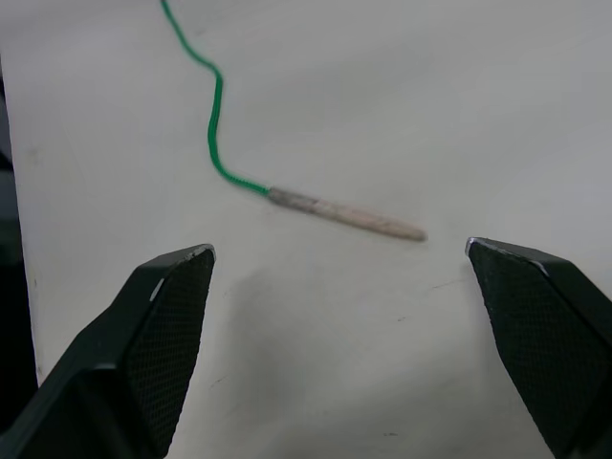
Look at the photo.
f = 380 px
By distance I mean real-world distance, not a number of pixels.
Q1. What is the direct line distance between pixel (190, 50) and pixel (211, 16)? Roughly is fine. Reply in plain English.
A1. About 3cm apart.

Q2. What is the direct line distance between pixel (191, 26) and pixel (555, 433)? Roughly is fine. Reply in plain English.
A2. About 23cm apart.

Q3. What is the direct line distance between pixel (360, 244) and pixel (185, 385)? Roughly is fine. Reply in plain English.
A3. About 7cm apart.

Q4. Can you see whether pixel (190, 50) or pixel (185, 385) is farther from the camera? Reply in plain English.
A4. Pixel (190, 50) is more distant.

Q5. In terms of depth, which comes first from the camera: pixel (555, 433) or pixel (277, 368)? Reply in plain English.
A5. Pixel (555, 433) is nearer.

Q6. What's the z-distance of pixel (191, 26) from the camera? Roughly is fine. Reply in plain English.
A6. About 20cm.

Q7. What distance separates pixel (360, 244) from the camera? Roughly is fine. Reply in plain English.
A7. Approximately 12cm.

